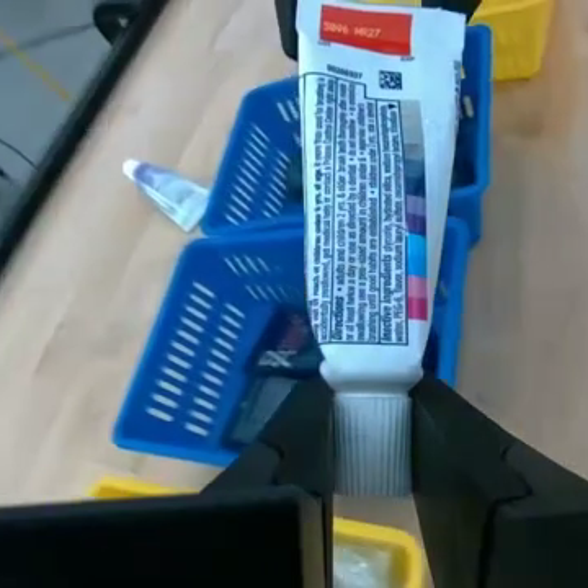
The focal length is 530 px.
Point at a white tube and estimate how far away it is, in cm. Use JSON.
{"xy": [379, 51], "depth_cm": 11.0}
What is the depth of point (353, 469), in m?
0.09
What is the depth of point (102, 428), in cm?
32.6
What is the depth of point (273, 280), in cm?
28.6
